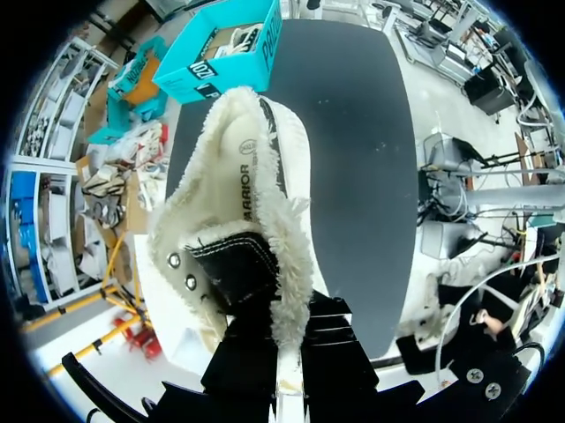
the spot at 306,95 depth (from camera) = 40.8 centimeters
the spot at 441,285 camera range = 101.8 centimeters
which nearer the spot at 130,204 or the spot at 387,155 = the spot at 387,155
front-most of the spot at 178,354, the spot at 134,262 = the spot at 178,354
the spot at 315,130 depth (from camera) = 41.1 centimeters
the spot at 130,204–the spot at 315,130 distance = 165.3 centimeters
